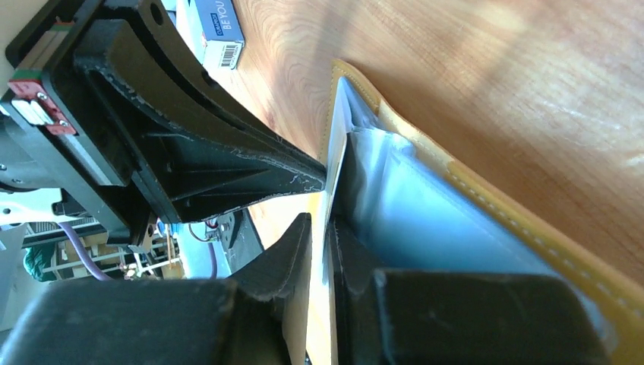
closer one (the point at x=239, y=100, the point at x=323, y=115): the point at x=323, y=115
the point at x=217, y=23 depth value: 10.4 inches
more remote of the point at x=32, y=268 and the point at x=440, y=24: the point at x=32, y=268
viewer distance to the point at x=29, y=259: 155.9 inches
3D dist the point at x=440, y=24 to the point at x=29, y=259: 211.0 inches
